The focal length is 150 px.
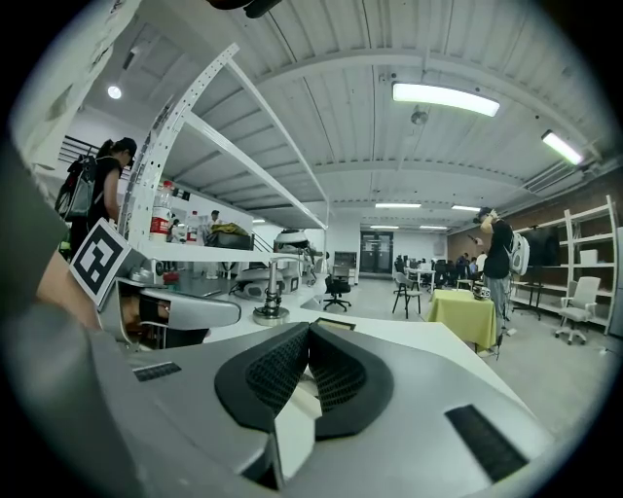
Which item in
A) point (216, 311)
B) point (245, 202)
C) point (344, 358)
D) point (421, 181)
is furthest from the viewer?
point (421, 181)

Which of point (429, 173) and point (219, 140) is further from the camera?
point (429, 173)

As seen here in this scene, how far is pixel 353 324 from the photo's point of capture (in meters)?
0.510

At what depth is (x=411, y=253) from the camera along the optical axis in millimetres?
4469

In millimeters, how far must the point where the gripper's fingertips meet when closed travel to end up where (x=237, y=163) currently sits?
749

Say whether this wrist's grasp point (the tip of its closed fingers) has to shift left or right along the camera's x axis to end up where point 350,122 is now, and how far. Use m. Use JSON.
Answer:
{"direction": "right", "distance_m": 0.546}

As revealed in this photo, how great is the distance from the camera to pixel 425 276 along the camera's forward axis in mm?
4140

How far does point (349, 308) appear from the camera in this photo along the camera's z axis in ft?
9.026

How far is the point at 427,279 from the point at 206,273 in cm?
660.8

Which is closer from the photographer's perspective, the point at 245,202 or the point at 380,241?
the point at 245,202

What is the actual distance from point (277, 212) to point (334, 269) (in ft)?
12.313

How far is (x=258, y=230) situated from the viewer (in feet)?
16.266

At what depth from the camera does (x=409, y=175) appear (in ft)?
8.640

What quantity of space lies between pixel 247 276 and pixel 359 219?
4.386m

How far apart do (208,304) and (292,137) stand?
8.668 ft

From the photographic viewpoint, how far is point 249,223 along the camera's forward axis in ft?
12.383

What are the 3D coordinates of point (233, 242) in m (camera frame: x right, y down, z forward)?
(-0.534, -0.042, 0.922)

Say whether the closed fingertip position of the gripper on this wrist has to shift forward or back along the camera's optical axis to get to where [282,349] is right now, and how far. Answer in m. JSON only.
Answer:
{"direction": "back", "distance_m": 0.035}

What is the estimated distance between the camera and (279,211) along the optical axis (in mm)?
1302

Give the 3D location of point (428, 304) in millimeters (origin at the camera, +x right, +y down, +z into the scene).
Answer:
(2626, 1263, 2668)

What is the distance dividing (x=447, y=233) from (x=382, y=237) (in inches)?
96.25

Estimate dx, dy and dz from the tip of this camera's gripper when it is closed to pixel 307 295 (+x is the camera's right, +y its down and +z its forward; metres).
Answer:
(-0.044, 0.431, 1.380)

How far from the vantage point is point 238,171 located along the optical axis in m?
0.666

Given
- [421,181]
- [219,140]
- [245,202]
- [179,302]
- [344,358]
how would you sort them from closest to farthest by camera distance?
[344,358] → [179,302] → [219,140] → [245,202] → [421,181]

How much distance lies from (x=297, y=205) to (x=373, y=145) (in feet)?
6.559

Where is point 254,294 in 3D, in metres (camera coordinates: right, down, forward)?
(-0.431, 0.341, 1.032)

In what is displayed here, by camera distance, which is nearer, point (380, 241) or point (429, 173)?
point (429, 173)
